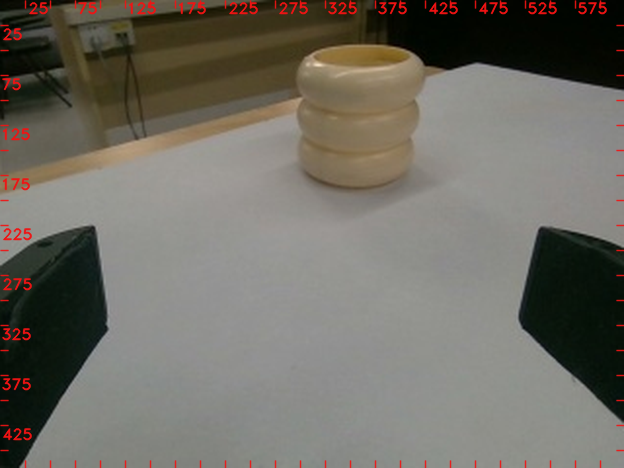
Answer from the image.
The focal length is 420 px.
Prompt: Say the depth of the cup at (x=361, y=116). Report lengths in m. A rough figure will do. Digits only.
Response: 0.33

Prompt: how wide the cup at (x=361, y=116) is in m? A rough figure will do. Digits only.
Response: 0.10

